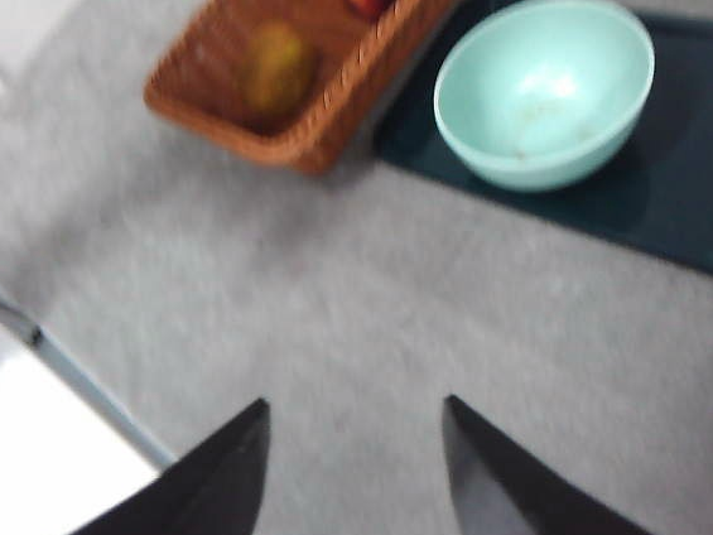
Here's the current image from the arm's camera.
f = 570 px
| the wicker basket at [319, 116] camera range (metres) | 0.38 |
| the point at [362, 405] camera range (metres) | 0.34 |
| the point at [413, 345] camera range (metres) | 0.35 |
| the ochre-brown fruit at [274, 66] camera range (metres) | 0.44 |
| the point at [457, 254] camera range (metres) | 0.37 |
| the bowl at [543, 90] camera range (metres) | 0.39 |
